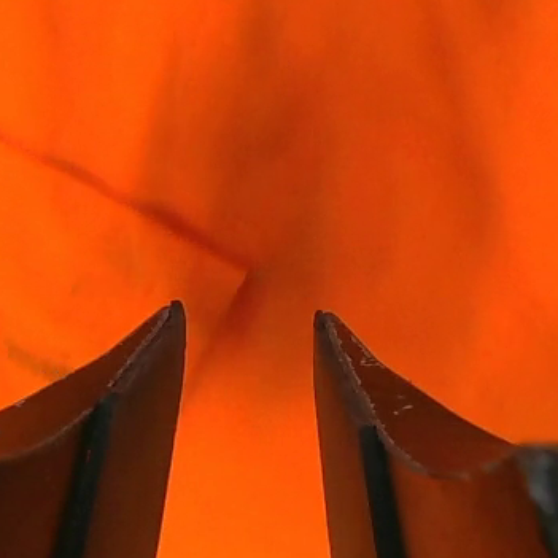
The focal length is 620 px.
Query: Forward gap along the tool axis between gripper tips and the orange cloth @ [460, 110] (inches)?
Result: 1.9 in
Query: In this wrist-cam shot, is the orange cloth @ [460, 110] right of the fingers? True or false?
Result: True
